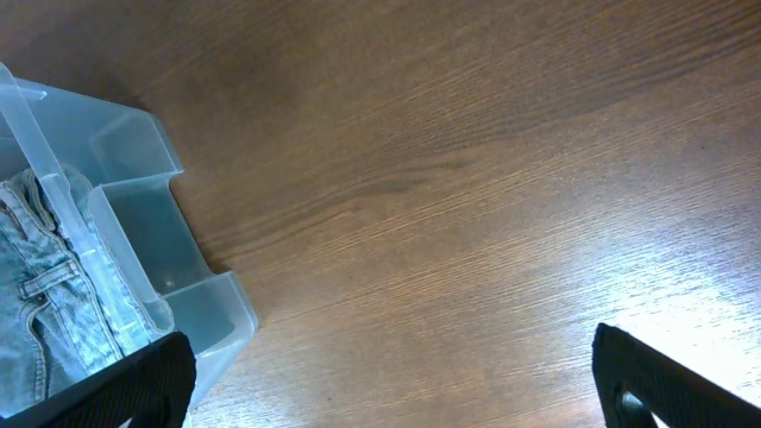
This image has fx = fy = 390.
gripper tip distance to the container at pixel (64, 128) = 336mm
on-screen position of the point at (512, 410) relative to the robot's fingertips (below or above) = below
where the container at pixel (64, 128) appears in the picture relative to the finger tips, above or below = above
